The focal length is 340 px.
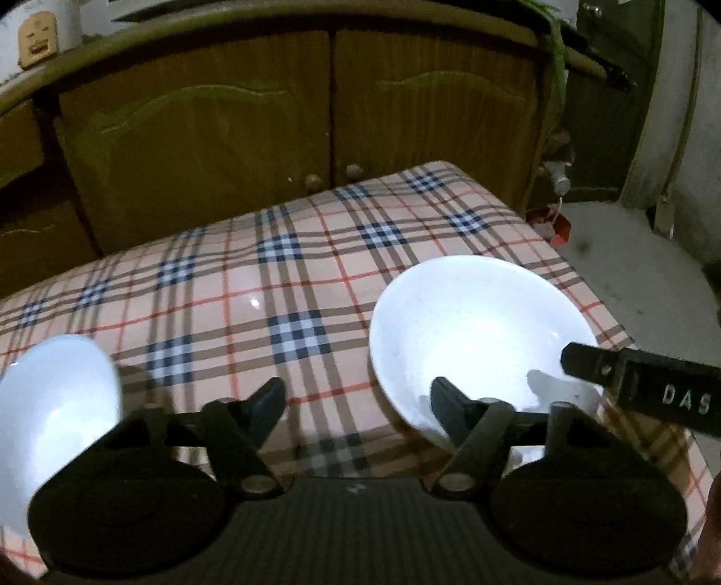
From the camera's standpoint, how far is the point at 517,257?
29.6 centimetres

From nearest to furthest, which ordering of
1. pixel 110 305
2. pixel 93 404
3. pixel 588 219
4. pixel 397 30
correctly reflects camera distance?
pixel 93 404 → pixel 110 305 → pixel 397 30 → pixel 588 219

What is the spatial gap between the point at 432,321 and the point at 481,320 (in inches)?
1.54

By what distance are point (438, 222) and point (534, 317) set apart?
163 millimetres

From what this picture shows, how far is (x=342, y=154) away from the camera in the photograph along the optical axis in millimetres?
412

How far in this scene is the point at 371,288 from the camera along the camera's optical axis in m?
0.268

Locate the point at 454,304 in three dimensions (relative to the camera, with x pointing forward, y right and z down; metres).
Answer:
(0.218, 0.063, -0.002)

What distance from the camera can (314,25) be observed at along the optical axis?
0.281 m

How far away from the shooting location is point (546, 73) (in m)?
0.361

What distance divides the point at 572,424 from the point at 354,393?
14.5 cm

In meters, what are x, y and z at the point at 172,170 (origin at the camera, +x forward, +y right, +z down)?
(0.353, -0.237, -0.174)

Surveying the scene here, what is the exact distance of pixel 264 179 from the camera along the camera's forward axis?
0.403 m

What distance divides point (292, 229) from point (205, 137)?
0.182 metres

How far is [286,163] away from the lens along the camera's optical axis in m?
0.398

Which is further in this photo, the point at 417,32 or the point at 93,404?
the point at 417,32

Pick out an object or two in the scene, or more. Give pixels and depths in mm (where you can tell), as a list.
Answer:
- plaid tabletop (289,288): 259 mm
- smaller white bowl (54,405)
- wide white bowl (478,333): 219 mm

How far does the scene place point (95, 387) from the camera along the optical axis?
0.443 feet

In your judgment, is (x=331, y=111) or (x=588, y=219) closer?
(x=331, y=111)
